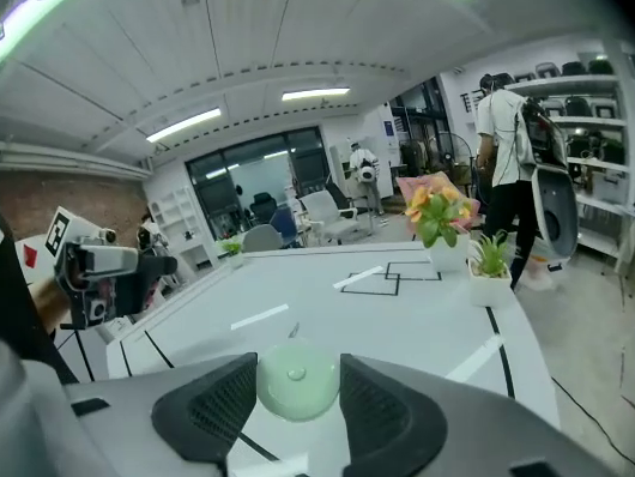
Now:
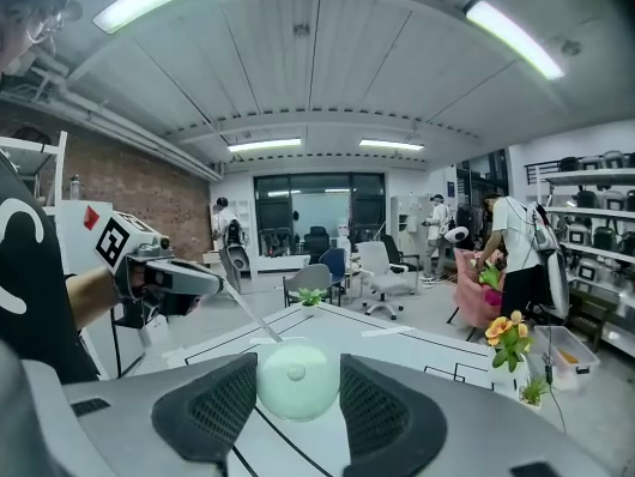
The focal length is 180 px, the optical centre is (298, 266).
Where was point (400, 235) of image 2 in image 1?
[347, 183]
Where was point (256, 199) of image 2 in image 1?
[194, 184]
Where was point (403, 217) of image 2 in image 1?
[346, 164]
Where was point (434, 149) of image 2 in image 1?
[361, 89]
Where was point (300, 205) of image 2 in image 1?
[240, 178]
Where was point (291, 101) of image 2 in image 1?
[199, 73]
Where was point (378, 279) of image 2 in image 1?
[329, 227]
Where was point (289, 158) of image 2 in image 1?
[216, 133]
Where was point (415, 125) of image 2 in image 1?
[335, 69]
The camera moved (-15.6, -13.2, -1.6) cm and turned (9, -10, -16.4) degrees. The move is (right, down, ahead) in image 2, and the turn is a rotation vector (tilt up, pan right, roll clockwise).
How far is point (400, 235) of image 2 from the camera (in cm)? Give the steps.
In image 1: (347, 183)
Lens distortion: too large to triangulate
Estimated depth ≈ 417.0 cm
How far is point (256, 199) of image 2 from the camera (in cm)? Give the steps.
In image 1: (194, 184)
Lens distortion: too large to triangulate
Estimated depth ≈ 463.6 cm
